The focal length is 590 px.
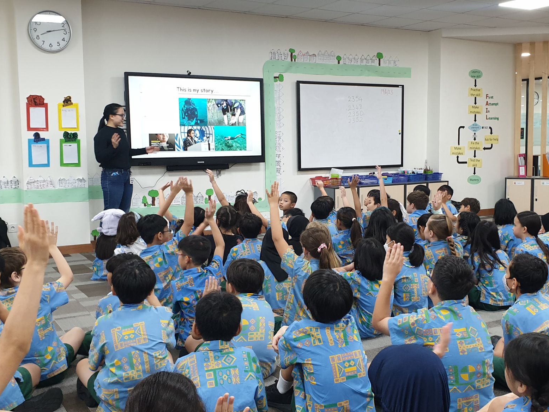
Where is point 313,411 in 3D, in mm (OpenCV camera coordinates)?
(144, 748, 2136)

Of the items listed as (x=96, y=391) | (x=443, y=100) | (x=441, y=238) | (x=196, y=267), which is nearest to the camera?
(x=96, y=391)

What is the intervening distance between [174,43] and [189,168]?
1471 millimetres

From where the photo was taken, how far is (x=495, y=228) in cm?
389

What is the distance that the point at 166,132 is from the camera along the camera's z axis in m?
6.95

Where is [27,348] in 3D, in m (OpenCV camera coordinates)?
(-0.57, 0.33, 1.41)

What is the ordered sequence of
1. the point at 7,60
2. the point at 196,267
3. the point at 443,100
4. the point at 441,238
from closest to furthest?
the point at 196,267 → the point at 441,238 → the point at 7,60 → the point at 443,100

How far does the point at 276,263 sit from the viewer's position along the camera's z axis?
3795mm

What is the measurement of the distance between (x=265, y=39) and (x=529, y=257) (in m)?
5.65

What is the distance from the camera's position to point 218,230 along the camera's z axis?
3.80 meters

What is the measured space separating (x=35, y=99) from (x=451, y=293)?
16.9 ft

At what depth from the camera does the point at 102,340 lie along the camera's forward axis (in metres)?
2.38

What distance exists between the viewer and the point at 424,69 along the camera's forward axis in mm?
8696

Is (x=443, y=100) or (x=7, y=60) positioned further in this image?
(x=443, y=100)

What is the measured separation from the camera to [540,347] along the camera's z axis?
1555mm

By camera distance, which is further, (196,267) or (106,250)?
(106,250)

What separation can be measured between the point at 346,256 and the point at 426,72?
17.1ft

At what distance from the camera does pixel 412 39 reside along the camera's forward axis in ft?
28.1

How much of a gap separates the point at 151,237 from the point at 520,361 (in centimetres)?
277

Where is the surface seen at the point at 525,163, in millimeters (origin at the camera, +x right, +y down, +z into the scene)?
(4053, -690, 9270)

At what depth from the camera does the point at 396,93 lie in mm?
8442

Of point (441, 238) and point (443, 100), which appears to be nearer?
point (441, 238)

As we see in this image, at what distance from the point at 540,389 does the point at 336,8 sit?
6.19 m
